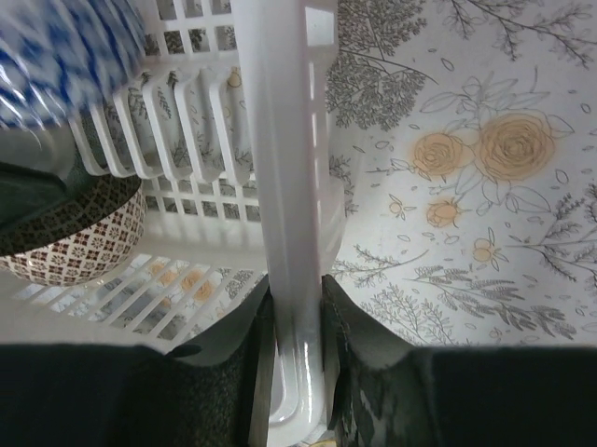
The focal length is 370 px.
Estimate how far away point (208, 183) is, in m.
0.282
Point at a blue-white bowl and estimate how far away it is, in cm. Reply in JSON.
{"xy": [69, 51], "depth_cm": 16.1}
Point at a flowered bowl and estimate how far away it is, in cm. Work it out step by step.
Pixel: (88, 237)
Opposite edges: (59, 206), (100, 276)
Apparent size = sqrt((100 - 59)^2 + (276 - 206)^2) = 81 px
Real size ≈ 5.6 cm
Distance from the camera = focal length * real size / apparent size = 370 * 5.6 / 81 = 25.6 cm
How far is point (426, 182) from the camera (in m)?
0.232
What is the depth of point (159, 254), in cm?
32.2
